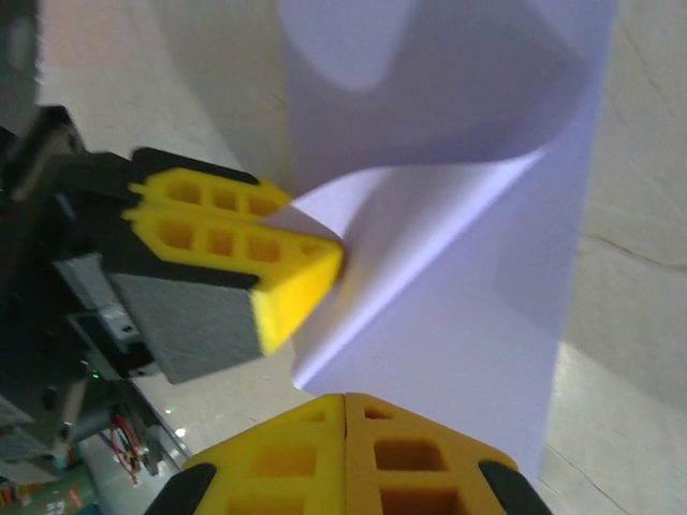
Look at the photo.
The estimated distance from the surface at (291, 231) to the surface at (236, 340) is 4 centimeters.
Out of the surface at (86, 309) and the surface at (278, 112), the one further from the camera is the surface at (278, 112).
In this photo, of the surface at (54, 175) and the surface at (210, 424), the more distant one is the surface at (210, 424).
